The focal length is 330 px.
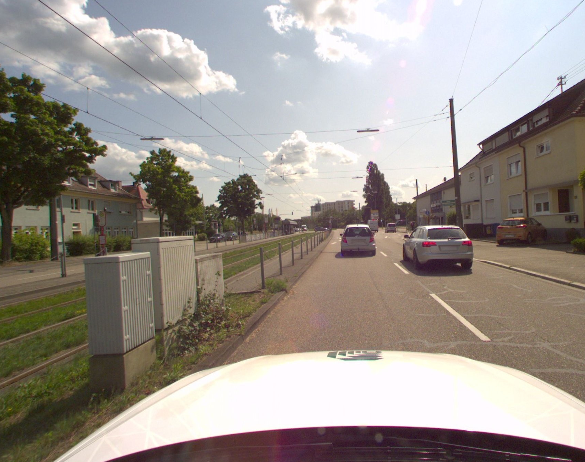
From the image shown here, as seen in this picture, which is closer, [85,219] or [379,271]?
[379,271]

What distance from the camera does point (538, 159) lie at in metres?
18.8

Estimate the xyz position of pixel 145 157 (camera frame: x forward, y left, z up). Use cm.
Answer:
(4235, 1657, 850)

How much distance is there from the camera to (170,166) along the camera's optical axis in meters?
44.7

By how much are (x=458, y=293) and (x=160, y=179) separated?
1655 inches

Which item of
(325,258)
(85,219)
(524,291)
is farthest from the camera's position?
(85,219)

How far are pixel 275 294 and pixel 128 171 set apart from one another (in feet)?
137

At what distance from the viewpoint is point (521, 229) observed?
1606 cm

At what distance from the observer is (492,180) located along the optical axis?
2659cm

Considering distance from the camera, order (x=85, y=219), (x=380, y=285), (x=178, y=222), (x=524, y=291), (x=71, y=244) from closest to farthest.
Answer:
(x=524, y=291) < (x=380, y=285) < (x=71, y=244) < (x=85, y=219) < (x=178, y=222)

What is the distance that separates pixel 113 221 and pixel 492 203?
4123cm

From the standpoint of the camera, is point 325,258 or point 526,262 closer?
point 526,262

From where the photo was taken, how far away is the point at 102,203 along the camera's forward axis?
137ft

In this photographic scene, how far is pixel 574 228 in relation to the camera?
50.5ft

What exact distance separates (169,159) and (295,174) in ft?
93.5

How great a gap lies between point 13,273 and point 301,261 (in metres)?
16.0

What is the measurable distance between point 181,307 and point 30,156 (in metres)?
23.7

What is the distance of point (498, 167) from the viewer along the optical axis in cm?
2419

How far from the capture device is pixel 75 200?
127 feet

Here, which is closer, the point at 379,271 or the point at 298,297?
the point at 298,297

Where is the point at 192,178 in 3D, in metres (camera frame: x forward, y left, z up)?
(47.08, 12.74, 6.84)

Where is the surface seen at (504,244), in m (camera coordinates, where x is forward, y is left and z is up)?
(17.29, -12.22, -0.80)

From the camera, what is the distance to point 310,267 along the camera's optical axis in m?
12.1
